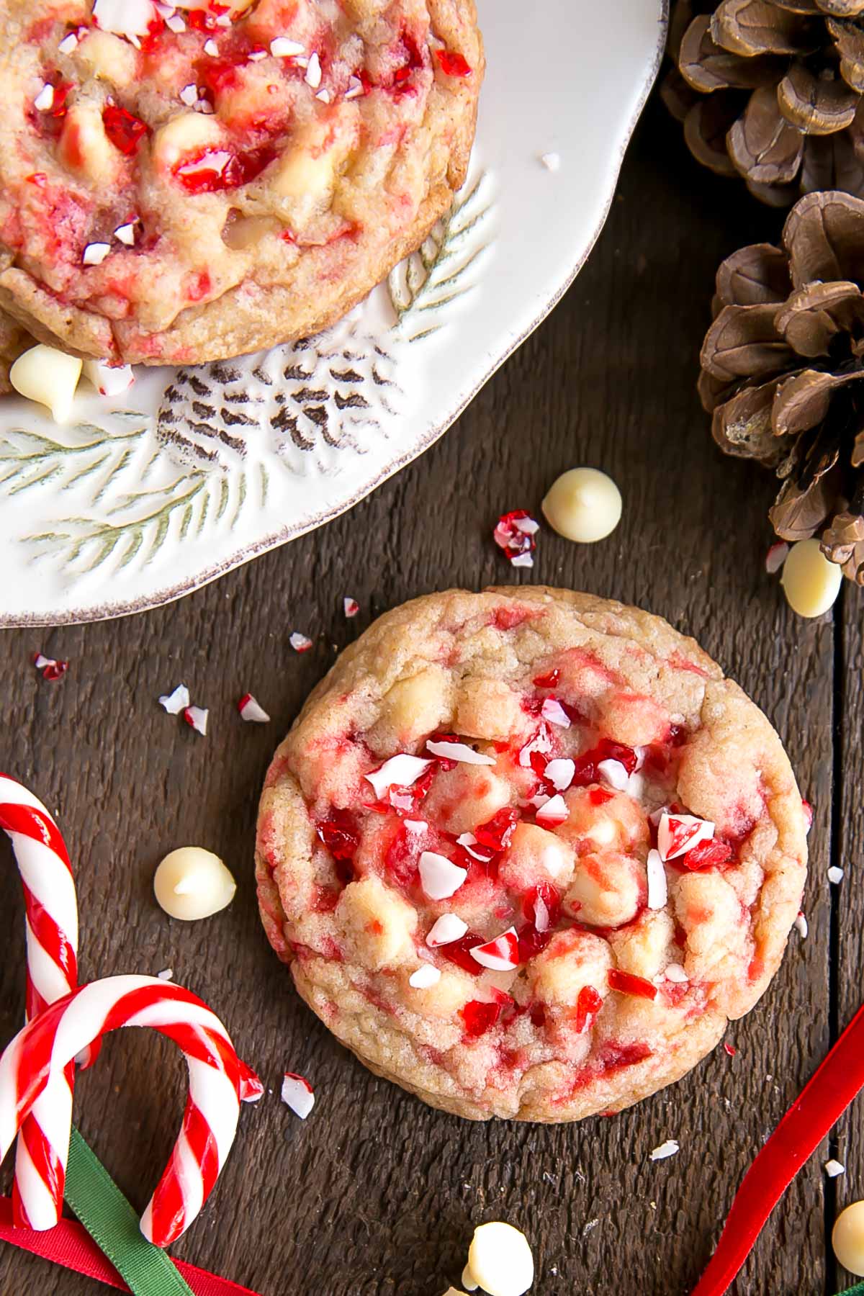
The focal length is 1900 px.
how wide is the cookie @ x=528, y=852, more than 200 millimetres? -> No
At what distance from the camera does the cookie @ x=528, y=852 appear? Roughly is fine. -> 263 millimetres
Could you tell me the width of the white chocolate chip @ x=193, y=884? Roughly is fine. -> 12 millimetres
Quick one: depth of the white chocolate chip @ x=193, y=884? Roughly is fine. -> 273 millimetres
